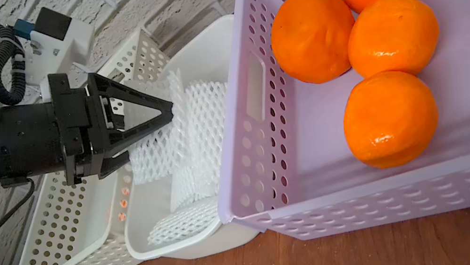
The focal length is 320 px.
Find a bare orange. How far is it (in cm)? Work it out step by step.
Location: (391, 119)
Edge pixels: (370, 77), (409, 161)
Apparent span = sqrt((409 - 370)^2 + (161 - 77)^2) = 93 px
Real span ≈ 5.9 cm
Distance = focal length * real span / apparent span = 320 * 5.9 / 93 = 20.3 cm
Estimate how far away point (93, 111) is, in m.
0.275
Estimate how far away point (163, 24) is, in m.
0.545
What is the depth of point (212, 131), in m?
0.311
